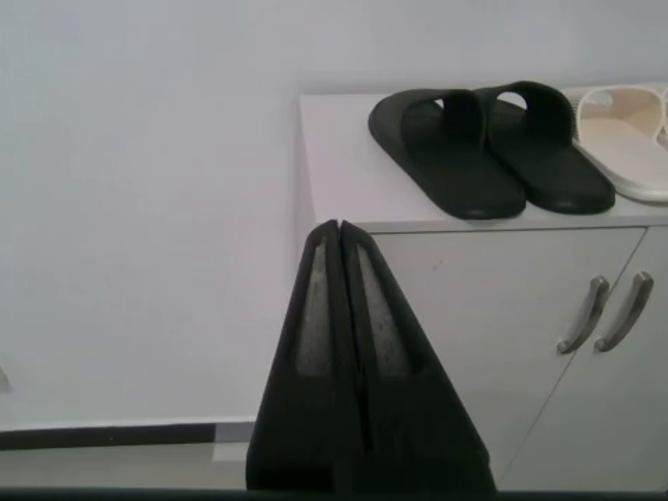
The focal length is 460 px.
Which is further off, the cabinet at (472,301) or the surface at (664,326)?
It would be the surface at (664,326).
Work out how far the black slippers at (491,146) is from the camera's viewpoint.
Close to 15.1 inches.
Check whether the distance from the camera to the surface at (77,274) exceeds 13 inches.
yes
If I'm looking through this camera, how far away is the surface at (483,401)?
18.1 inches or so.
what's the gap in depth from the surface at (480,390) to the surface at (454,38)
The gap is 2.7 inches.
